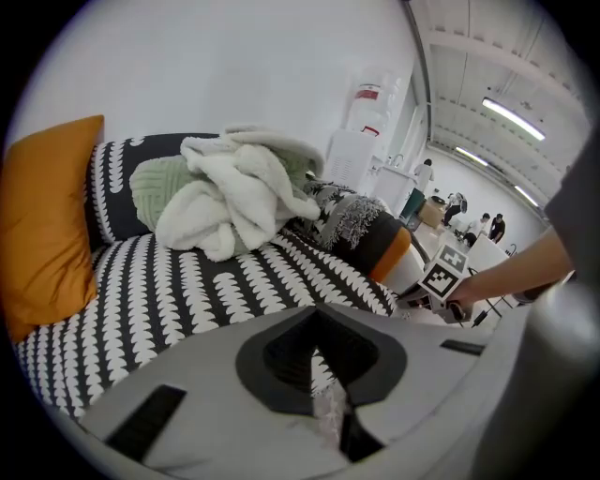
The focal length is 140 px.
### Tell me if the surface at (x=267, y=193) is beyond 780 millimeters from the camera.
no

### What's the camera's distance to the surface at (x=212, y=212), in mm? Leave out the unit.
268

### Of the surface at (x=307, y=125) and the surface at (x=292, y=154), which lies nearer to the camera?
surface at (x=292, y=154)

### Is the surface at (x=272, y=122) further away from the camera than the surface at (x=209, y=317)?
yes

